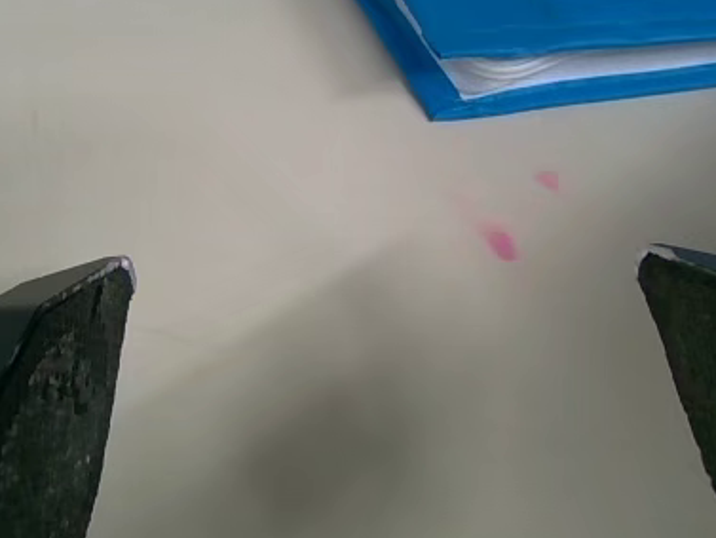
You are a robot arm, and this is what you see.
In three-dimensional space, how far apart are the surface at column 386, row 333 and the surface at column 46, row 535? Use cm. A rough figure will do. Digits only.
9
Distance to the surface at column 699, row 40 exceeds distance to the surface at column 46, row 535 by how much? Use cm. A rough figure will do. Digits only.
15
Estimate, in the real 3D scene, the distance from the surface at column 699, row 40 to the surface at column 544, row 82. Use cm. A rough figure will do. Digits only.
5
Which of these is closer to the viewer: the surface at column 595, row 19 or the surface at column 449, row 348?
surface at column 449, row 348
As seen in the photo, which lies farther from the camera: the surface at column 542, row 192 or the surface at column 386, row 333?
surface at column 542, row 192
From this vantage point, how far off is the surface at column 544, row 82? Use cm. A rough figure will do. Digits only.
21
